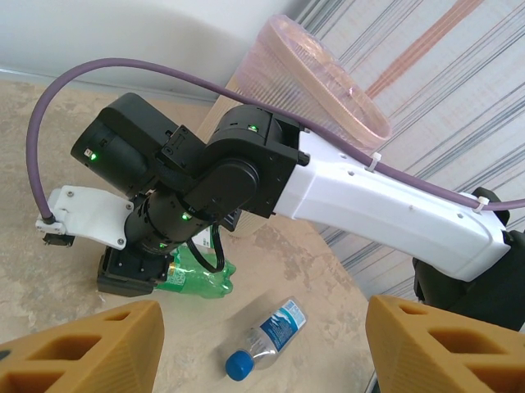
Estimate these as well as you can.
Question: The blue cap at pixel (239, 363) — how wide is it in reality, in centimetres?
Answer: 3.5 centimetres

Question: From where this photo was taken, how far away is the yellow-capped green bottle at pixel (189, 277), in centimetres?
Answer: 40.4 centimetres

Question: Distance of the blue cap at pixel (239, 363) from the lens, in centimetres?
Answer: 38.7 centimetres

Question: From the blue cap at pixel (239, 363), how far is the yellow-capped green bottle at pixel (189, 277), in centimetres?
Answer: 12.1 centimetres

